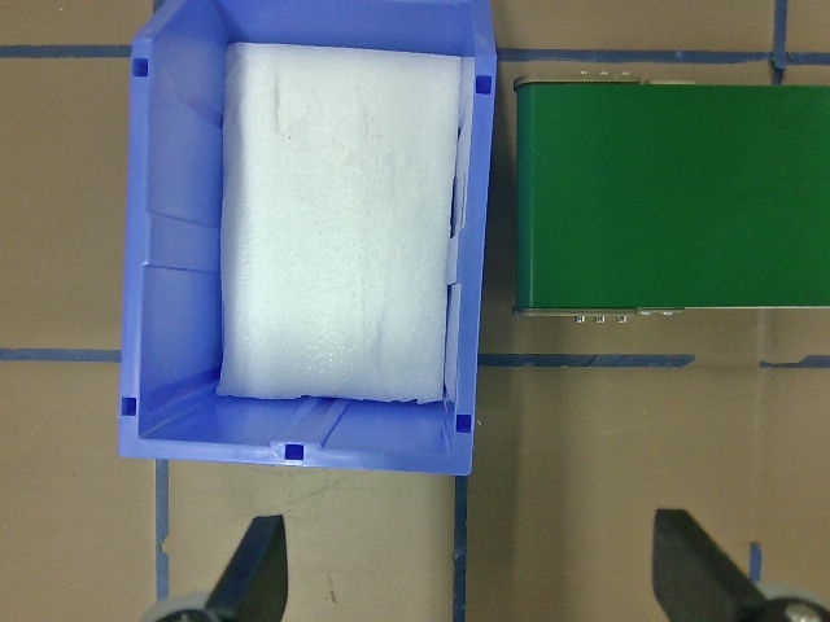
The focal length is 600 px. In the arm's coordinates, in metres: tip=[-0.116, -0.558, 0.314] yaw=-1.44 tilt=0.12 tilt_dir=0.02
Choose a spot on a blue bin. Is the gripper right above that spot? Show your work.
Blue bin: at (174, 415)
Spot straight below the gripper: (434, 392)
Gap right in the image ≈ -0.167 m
Gap up in the image ≈ -0.002 m
Image right, in the arm's axes = (cos(yaw), sin(yaw)) = (cos(-1.44), sin(-1.44)) = (0.130, -0.991)
Image up, in the arm's axes = (-sin(yaw), cos(yaw)) = (0.991, 0.130)
Move = gap right · image right + gap up · image up = -0.167 · (0.130, -0.991) + (-0.002) · (0.991, 0.130) = (-0.024, 0.165) m
New position = tip + move = (-0.116, -0.558) + (-0.024, 0.165) = (-0.140, -0.393) m
Distance to move = √((-0.024)² + 0.165²) = 0.167 m
Lined up (within 0.02 m)? 0.167 ≥ 0.02, so no
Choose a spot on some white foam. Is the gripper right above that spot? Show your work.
White foam: at (341, 135)
Spot straight below the gripper: (434, 392)
Gap right in the image ≈ -0.064 m
Gap up in the image ≈ 0.190 m
Image right, in the arm's axes = (cos(yaw), sin(yaw)) = (cos(-1.44), sin(-1.44)) = (0.130, -0.991)
Image up, in the arm's axes = (-sin(yaw), cos(yaw)) = (0.991, 0.130)
Move = gap right · image right + gap up · image up = -0.064 · (0.130, -0.991) + 0.190 · (0.991, 0.130) = (0.180, 0.088) m
New position = tip + move = (-0.116, -0.558) + (0.180, 0.088) = (0.064, -0.470) m
Distance to move = √(0.180² + 0.088²) = 0.200 m
Lined up (within 0.02 m)? 0.200 ≥ 0.02, so no
